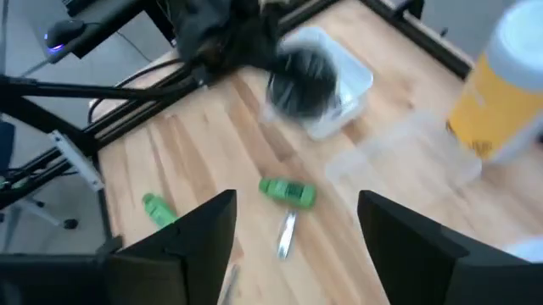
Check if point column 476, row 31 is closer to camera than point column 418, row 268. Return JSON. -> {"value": false}
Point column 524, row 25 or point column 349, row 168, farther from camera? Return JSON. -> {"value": "point column 349, row 168"}
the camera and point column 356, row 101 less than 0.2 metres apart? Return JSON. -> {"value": false}
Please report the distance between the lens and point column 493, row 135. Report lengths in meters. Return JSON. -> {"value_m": 0.357}
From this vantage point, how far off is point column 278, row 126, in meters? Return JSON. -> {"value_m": 0.557}
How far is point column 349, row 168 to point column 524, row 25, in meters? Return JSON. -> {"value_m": 0.282}
